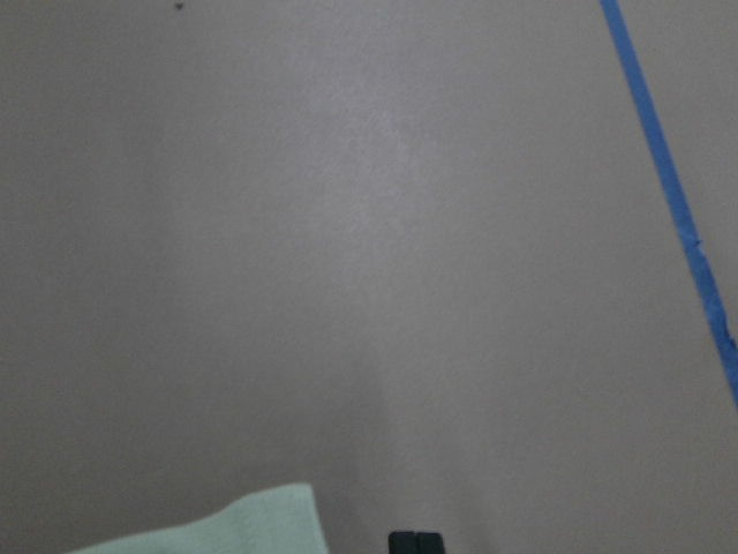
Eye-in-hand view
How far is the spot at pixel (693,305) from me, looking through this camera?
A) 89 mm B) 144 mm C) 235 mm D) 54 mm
C)
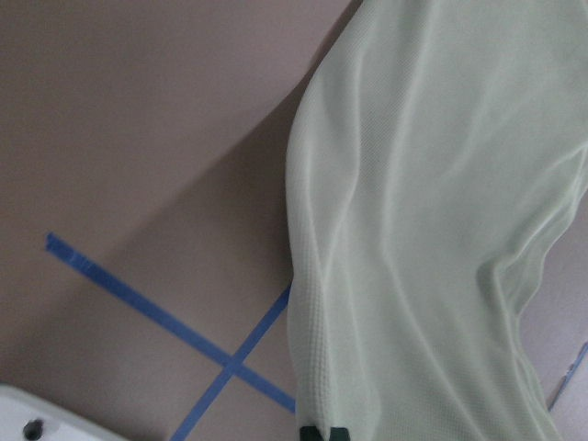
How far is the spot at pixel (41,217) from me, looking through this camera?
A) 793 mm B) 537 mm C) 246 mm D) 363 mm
C)
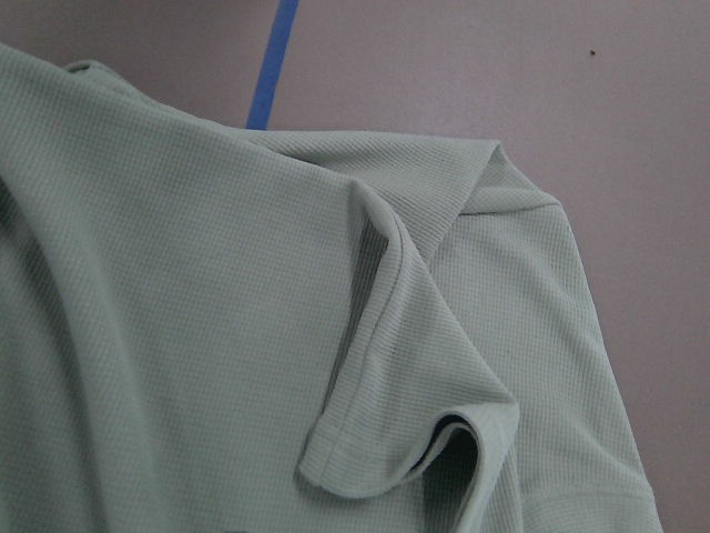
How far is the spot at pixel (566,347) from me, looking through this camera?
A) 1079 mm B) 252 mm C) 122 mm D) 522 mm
B)
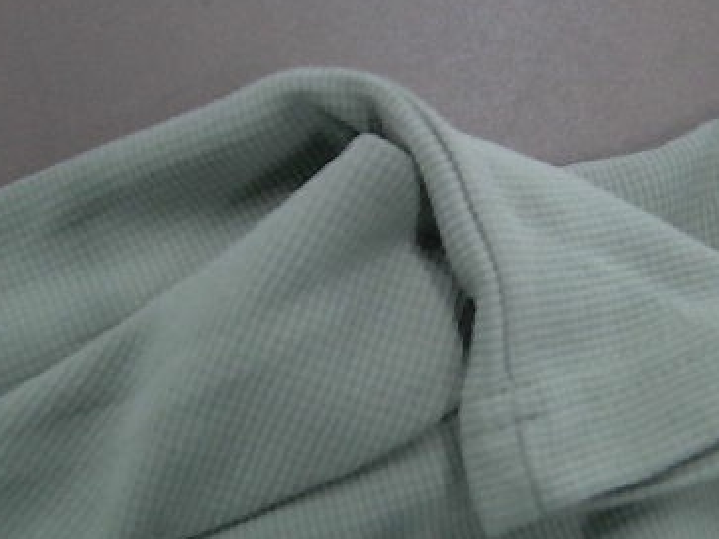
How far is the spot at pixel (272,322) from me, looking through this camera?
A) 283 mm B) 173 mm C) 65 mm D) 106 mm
B)
